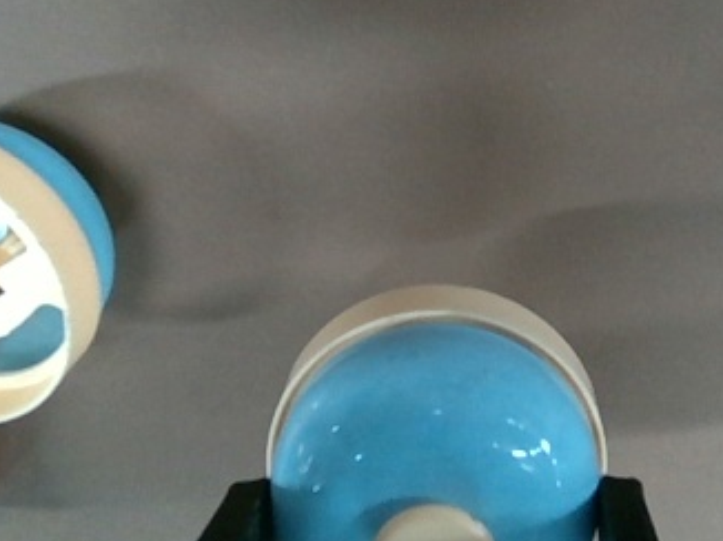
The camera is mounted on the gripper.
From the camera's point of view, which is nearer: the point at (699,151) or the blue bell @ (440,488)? Pretty sure it's the blue bell @ (440,488).
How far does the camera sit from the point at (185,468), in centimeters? Looks like 24.9 cm.
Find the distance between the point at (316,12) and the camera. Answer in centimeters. Depth: 17.6 cm.
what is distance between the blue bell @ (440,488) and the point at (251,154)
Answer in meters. That's roughly 0.092 m.
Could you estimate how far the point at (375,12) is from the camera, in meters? About 0.173 m from the camera.
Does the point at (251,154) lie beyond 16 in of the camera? No.
